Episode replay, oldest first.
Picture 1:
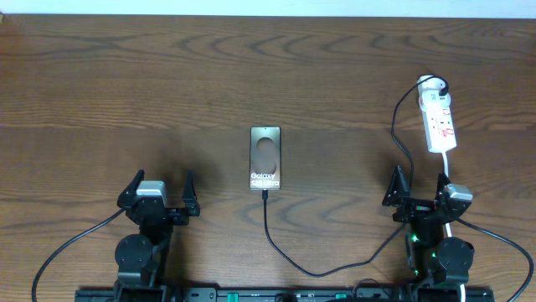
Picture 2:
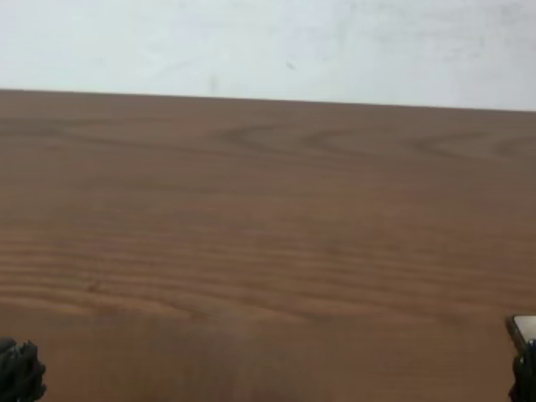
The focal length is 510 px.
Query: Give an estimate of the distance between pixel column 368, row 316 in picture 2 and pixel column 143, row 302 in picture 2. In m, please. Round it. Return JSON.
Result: {"answer_m": 0.15}
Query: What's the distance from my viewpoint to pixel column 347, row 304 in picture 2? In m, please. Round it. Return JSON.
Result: {"answer_m": 0.34}
